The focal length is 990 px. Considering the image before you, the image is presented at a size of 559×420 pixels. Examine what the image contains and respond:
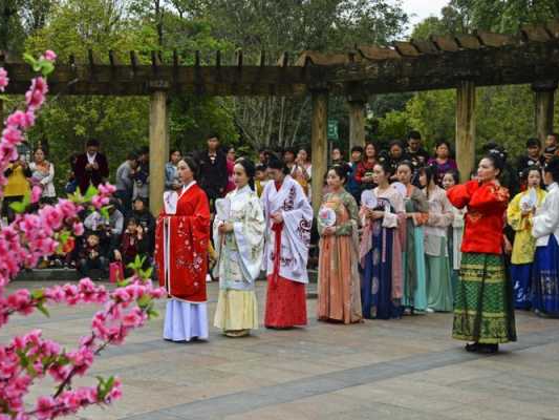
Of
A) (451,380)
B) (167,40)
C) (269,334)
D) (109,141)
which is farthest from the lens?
(167,40)

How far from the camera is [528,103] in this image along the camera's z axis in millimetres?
32887

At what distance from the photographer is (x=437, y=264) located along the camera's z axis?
11.5 metres

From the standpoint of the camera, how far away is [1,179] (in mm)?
2715

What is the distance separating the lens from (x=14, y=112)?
2.77m

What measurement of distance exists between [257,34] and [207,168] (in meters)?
19.7

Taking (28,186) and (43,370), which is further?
(28,186)

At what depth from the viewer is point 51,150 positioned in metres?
28.2

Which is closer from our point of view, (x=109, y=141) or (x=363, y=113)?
(x=363, y=113)

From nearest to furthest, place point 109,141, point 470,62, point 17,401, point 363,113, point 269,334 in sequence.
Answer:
1. point 17,401
2. point 269,334
3. point 470,62
4. point 363,113
5. point 109,141

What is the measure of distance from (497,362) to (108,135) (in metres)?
21.4

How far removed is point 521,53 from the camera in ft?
40.6

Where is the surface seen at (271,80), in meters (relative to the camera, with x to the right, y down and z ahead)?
(-0.12, -1.93, 14.74)

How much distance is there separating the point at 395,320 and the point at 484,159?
9.28 feet

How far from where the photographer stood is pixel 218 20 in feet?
114

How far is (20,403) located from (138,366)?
16.1ft

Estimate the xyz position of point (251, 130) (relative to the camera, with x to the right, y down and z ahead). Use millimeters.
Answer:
(-1012, -2831, 35387)

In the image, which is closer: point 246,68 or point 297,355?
point 297,355

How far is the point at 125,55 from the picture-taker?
27717 mm

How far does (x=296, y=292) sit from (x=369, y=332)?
0.82 m

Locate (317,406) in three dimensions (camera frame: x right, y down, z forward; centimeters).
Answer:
(24, 127, 638)

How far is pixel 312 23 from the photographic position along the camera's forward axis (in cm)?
3408

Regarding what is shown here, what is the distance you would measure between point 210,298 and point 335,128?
7.17 meters
